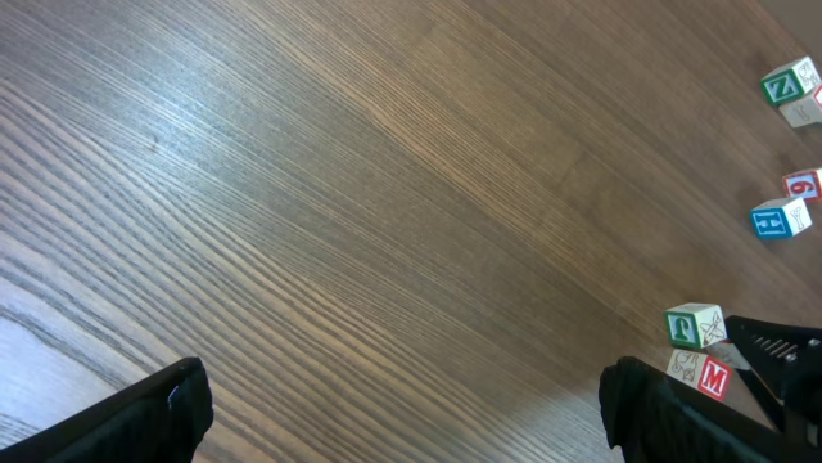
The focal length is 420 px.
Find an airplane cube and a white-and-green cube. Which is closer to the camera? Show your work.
Airplane cube: at (780, 217), depth ~ 38.8 cm
White-and-green cube: at (695, 320), depth ~ 34.4 cm
Comparison: 34.4 < 38.8
Closer: white-and-green cube
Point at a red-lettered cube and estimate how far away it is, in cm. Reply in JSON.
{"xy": [798, 184], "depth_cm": 41.7}
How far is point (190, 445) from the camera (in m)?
0.088
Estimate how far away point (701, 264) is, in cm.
38.7
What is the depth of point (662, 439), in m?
0.078
